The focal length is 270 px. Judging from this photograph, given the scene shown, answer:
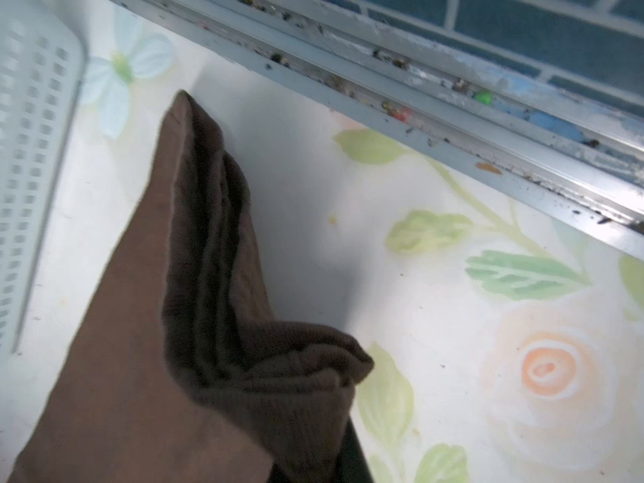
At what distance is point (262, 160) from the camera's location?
17.5cm

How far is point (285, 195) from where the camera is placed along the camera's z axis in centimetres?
17.0

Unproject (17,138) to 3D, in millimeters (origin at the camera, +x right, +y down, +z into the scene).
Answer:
(-214, -68, 190)

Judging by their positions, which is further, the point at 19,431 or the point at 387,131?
the point at 19,431

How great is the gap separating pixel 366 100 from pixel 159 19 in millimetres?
168

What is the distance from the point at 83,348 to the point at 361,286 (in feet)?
0.73

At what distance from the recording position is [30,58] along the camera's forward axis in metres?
0.18

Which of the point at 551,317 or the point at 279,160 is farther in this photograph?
the point at 279,160

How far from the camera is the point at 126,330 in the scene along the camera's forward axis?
0.644 feet

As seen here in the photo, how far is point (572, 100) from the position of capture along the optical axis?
0.558 feet

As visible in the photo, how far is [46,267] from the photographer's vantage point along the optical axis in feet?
0.77

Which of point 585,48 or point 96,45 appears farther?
point 96,45

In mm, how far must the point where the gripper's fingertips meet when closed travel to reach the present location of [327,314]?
70

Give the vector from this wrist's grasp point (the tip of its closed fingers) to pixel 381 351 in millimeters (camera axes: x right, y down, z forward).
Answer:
(37, 3, 59)

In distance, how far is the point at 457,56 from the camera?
0.616 feet

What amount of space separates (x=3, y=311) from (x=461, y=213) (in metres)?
0.35

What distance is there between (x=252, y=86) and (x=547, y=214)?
7.00 inches

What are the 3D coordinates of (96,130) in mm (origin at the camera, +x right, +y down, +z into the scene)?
(-182, -83, 218)

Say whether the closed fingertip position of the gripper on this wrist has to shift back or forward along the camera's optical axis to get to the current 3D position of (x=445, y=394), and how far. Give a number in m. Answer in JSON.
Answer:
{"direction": "forward", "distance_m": 0.050}

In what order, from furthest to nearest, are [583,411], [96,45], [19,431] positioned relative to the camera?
1. [19,431]
2. [96,45]
3. [583,411]

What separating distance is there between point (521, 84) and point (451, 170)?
0.09 metres

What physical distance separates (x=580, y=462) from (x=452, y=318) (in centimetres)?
8.0

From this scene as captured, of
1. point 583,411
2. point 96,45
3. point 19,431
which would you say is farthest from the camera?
point 19,431

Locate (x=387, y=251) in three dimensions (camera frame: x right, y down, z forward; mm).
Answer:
(36, 6, 152)

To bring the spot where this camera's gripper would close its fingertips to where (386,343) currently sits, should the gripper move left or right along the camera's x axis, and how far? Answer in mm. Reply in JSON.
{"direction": "right", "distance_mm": 39}

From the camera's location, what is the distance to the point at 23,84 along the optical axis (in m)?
0.18

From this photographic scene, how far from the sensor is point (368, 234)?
155 millimetres
